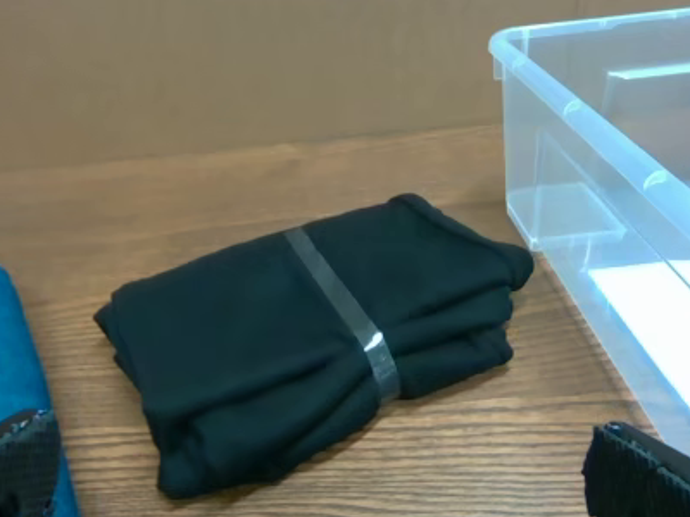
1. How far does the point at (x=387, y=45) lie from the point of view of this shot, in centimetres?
56.4 centimetres.
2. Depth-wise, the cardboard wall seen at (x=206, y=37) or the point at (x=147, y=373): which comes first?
The point at (x=147, y=373).
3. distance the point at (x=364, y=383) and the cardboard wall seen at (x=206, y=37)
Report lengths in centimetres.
41.9 centimetres.
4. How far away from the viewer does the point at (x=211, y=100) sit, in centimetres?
59.0 centimetres.
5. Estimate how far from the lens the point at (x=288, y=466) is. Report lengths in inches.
10.7 inches.
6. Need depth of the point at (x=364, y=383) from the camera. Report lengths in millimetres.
286 millimetres.
